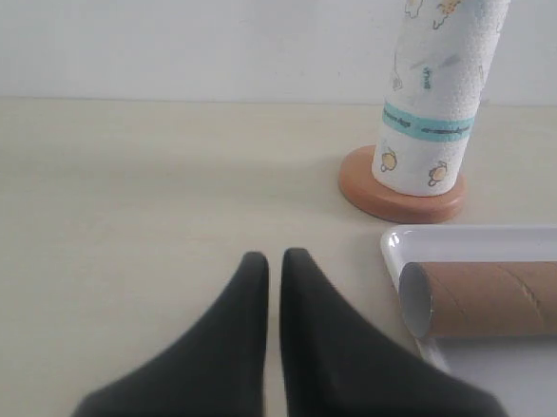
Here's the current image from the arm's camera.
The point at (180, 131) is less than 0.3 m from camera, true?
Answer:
Nope
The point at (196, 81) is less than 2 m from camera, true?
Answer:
Yep
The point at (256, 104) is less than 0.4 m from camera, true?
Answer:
Nope
